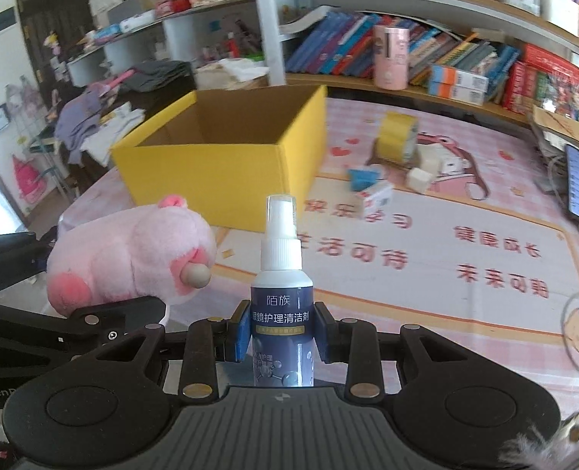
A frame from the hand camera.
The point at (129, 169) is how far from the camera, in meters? About 0.328 m
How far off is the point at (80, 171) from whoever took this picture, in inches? About 31.7 in
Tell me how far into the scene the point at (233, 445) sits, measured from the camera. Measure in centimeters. About 4.0 cm
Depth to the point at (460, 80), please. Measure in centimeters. About 52.3 cm
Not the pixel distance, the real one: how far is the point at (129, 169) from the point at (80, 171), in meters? About 0.733 m
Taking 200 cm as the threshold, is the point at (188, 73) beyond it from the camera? No
